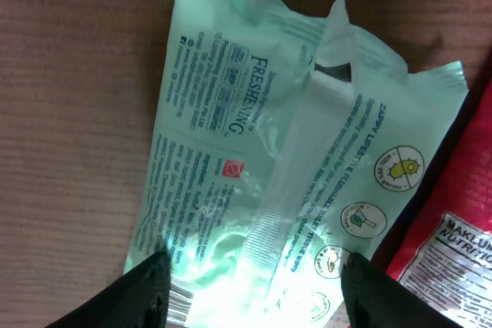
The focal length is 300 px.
What's the left/right, up/down, in/out move that gets the jaws onto the bag at [466, 263] (inches)?
right by 2.5 inches / up by 0.3 inches / back by 0.2 inches
